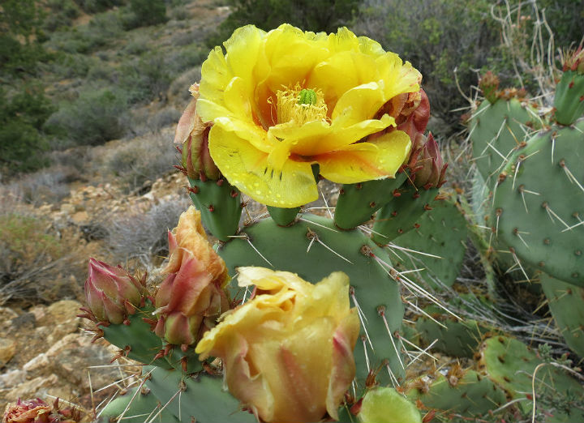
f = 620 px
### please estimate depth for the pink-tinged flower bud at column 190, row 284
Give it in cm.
That's 20.7 centimetres.

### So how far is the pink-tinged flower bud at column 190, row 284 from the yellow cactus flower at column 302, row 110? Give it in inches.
Straight line: 3.1 inches.

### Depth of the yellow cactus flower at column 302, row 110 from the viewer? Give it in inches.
Estimated at 9.3 inches.

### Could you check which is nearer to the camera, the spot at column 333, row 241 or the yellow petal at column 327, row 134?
I'd say the yellow petal at column 327, row 134.

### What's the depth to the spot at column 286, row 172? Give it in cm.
About 21.4 centimetres.

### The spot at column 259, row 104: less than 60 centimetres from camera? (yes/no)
Yes

